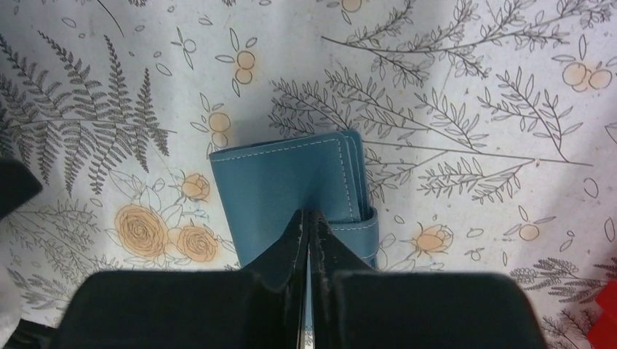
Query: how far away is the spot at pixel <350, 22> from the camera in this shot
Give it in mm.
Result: 145 mm.
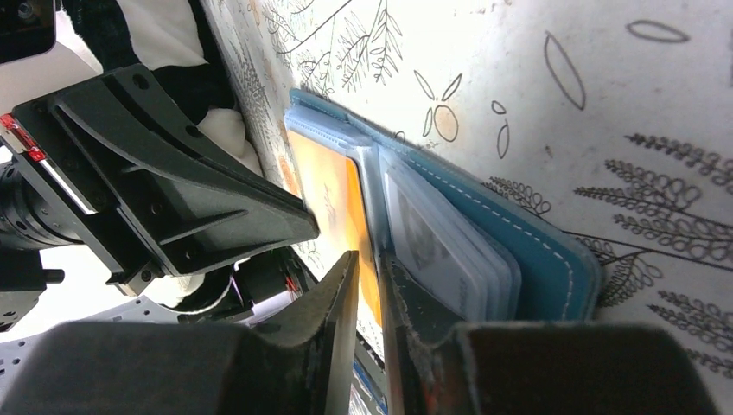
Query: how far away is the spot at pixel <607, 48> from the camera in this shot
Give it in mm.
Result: 52 mm.
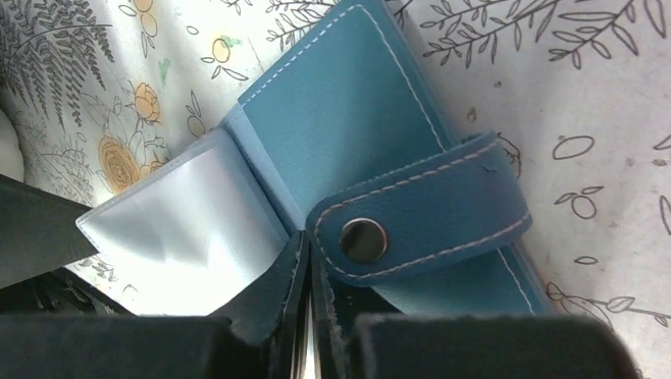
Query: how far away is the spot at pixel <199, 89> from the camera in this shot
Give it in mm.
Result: 159 mm.
